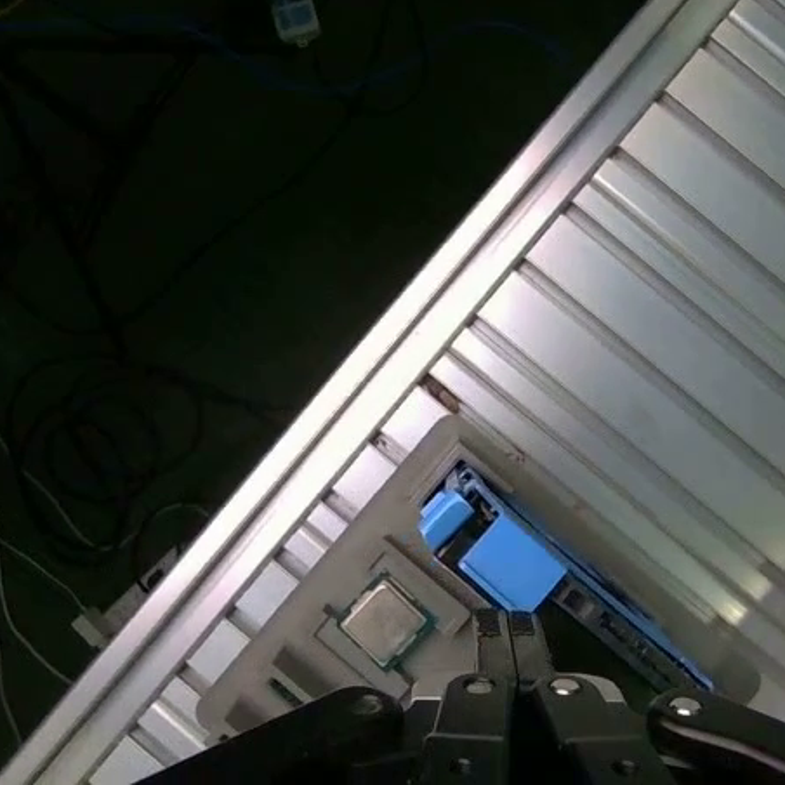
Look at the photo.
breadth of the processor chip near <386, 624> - 3.5cm
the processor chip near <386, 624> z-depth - 33.8cm
